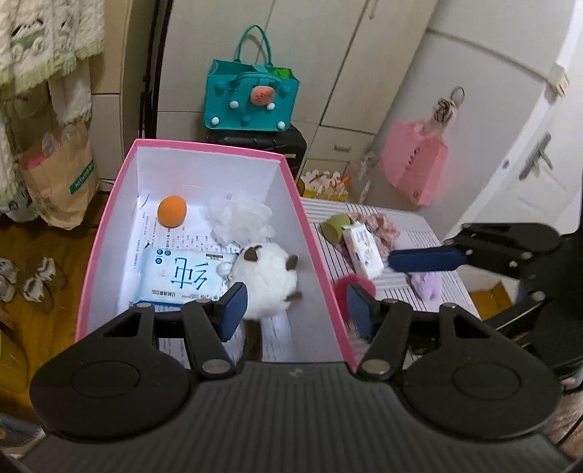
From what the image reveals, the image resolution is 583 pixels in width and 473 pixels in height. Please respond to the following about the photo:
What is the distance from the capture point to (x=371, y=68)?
979 millimetres

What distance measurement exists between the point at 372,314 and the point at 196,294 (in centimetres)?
22.0

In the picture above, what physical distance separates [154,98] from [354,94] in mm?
806

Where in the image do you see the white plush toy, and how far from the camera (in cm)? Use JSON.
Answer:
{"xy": [268, 286], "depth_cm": 26.1}

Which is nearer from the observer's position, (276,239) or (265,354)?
(265,354)

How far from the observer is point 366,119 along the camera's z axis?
1.19 metres

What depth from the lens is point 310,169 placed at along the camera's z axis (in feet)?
4.34

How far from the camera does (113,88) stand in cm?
78.5

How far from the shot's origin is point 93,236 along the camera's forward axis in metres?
0.93

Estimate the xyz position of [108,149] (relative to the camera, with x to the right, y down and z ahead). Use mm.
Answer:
(-813, -334, 956)

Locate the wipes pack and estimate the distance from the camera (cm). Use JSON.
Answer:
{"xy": [179, 278], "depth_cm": 27.5}

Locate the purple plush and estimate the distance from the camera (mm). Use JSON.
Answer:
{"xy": [426, 286], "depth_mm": 387}

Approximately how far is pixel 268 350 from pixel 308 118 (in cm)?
101.6

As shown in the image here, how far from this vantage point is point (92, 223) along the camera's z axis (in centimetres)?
96.5

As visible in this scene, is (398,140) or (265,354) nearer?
(265,354)

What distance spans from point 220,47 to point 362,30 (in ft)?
1.79

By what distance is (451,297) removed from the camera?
418 mm

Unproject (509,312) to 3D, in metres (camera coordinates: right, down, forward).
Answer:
(0.106, 0.043, 0.097)

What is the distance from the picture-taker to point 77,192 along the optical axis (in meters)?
0.74

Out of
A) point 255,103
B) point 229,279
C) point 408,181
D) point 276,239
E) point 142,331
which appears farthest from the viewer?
point 408,181

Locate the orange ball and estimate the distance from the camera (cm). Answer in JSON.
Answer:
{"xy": [172, 212], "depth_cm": 32.6}
